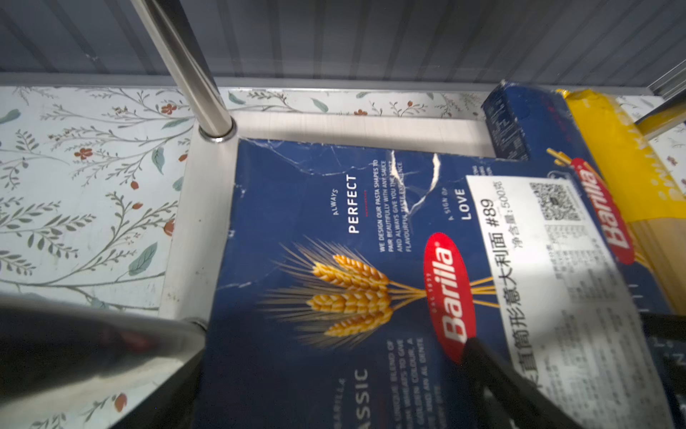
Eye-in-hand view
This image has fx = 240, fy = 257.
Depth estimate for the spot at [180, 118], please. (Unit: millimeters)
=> Roughly 284 millimeters
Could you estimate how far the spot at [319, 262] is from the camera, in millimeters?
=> Roughly 102 millimeters
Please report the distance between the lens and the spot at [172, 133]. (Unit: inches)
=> Roughly 10.8 inches
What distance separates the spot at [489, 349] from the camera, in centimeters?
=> Roughly 8.5 centimeters
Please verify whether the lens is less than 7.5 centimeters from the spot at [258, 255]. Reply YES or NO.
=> NO
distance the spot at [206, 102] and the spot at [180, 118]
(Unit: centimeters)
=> Roughly 14.7 centimeters
